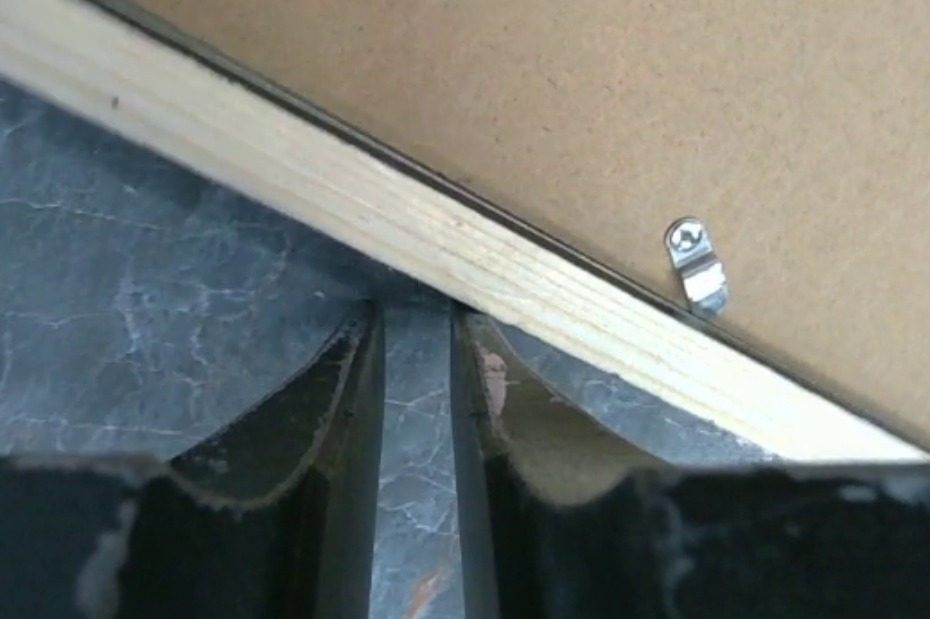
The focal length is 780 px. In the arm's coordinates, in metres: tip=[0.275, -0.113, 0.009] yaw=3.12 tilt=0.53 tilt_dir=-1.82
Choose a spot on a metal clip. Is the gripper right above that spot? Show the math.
Metal clip: at (690, 250)
Where the gripper would land: (412, 304)
Gap right in the picture: about 0.056 m
Gap up in the picture: about 0.007 m
Picture right, in the arm's axes = (cos(yaw), sin(yaw)) = (cos(3.12), sin(3.12)) = (-1.000, 0.022)
Picture up, in the arm's axes = (-sin(yaw), cos(yaw)) = (-0.022, -1.000)
Move = gap right * picture right + gap up * picture up = 0.056 * (-1.000, 0.022) + 0.007 * (-0.022, -1.000) = (-0.056, -0.006) m
New position = tip + move = (0.275, -0.113) + (-0.056, -0.006) = (0.219, -0.119) m
Length of the move = sqrt((-0.056)^2 + (-0.006)^2) = 0.056 m
Lined up (within 0.02 m)? 0.056 >= 0.02, so no
